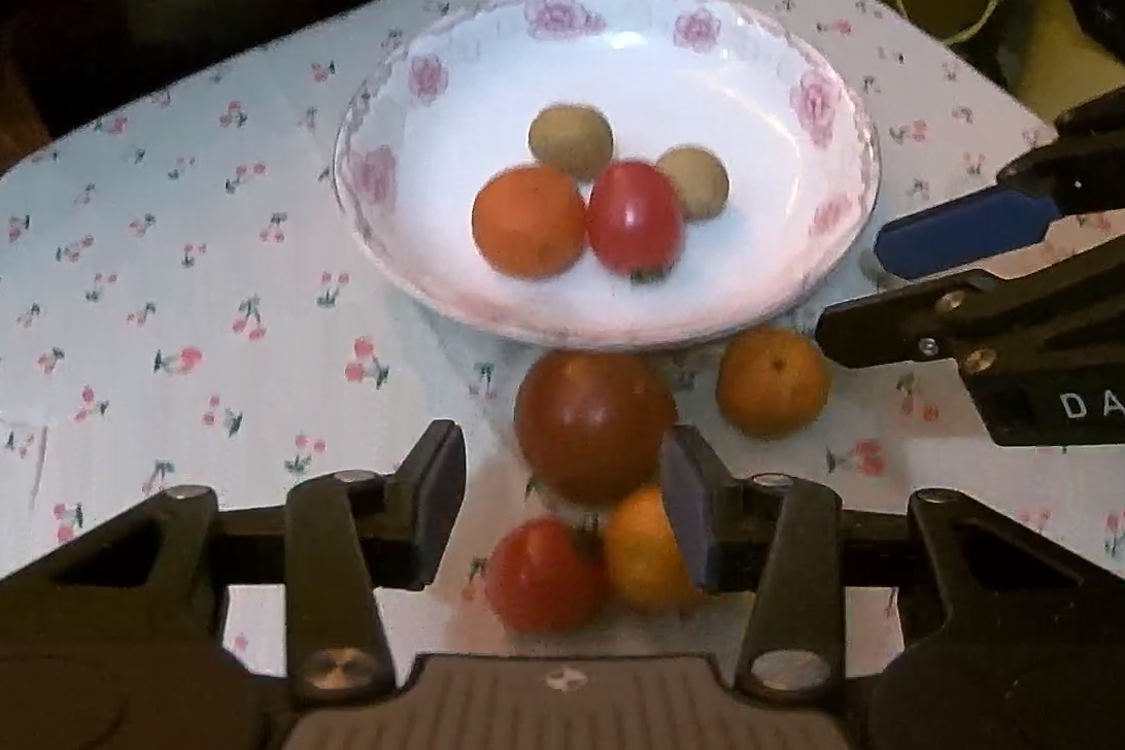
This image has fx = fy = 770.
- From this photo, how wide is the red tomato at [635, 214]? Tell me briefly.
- It measures about 1.2 inches.
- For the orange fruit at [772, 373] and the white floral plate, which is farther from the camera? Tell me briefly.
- It would be the white floral plate.
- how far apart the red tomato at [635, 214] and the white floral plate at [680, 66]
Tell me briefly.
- roughly 4.2 inches
